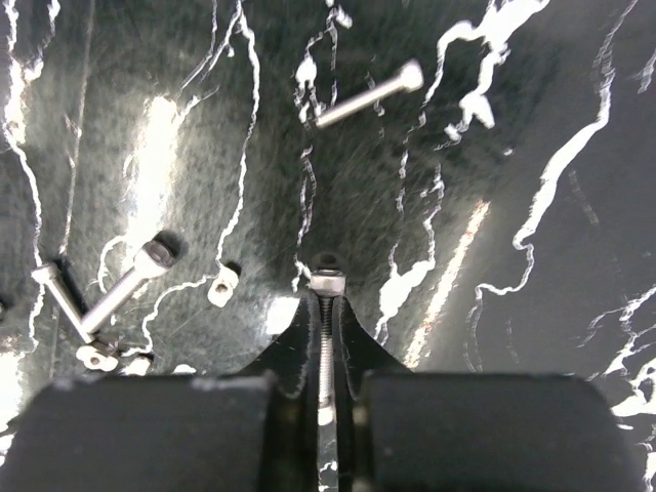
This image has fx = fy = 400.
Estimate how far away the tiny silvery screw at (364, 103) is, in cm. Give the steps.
Actual size ≈ 3.5 cm
Edges: (324, 127), (420, 71)
Size in the image = √((420 - 324)² + (127 - 71)²) = 111 px
Depth = focal length × actual size / size in the image = 400 × 3.5 / 111 = 12.6 cm
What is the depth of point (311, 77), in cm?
12.9
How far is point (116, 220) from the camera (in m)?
0.146
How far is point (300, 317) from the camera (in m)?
0.118
